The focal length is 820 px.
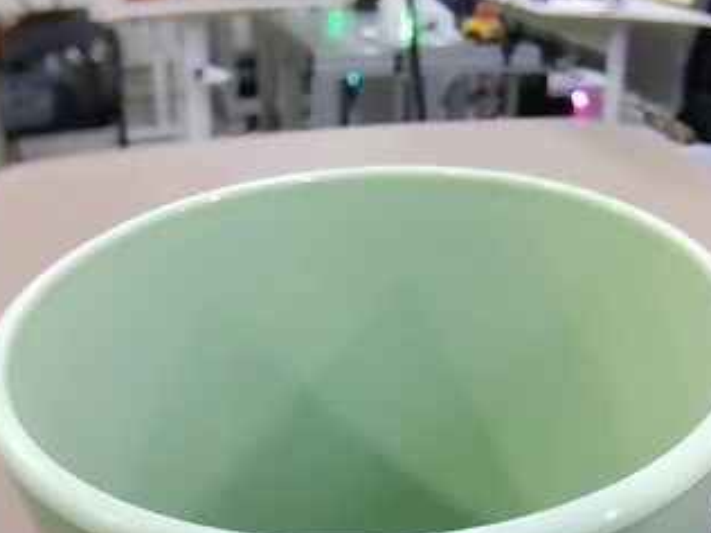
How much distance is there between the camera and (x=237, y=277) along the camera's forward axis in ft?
0.40

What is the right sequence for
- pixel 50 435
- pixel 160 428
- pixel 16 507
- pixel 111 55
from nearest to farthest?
pixel 50 435, pixel 160 428, pixel 16 507, pixel 111 55

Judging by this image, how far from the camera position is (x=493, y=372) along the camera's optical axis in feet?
0.42

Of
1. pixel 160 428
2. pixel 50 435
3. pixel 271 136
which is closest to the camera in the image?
pixel 50 435

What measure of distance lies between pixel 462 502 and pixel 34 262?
40.5 centimetres

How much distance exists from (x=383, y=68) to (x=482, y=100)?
61.7 centimetres

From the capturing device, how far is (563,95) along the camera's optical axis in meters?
2.85

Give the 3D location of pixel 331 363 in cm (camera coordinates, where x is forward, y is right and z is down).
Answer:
(13.1, -0.4, 1.5)

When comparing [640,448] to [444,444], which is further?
[444,444]

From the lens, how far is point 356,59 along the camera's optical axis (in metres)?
1.95

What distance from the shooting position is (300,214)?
0.407 ft

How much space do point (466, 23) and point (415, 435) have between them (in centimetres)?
203.5

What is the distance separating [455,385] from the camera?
0.13 m

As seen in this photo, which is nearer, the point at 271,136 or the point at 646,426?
the point at 646,426

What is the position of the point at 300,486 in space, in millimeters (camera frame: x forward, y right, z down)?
(136, -9, 37)

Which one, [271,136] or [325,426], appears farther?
[271,136]

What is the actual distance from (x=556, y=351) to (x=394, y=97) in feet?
7.10

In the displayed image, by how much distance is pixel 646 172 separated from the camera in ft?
2.10

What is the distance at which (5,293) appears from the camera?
44.1 cm

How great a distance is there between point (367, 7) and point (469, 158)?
1.97 meters

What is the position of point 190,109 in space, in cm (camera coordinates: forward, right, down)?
(189.8, -38.7, -37.8)

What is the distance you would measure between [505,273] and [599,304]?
0.65 inches

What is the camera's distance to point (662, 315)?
3.93 inches
